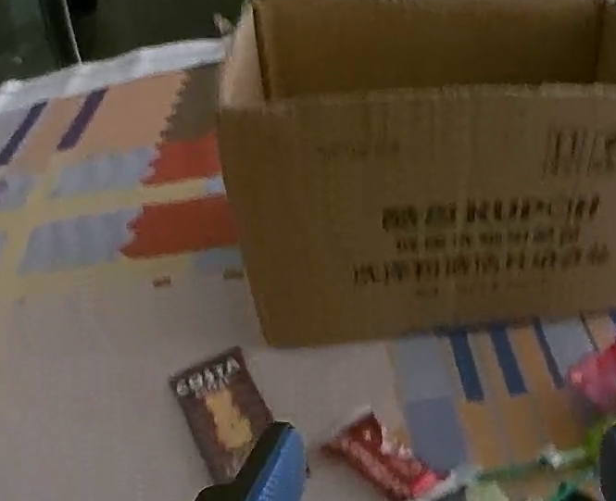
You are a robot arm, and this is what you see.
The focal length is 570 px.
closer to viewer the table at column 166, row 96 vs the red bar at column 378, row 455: the red bar
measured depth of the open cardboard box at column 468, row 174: 235 millimetres
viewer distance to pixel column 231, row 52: 261 millimetres
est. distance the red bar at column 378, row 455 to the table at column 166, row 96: 472 millimetres
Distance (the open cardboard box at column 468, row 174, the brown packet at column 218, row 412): 173 millimetres
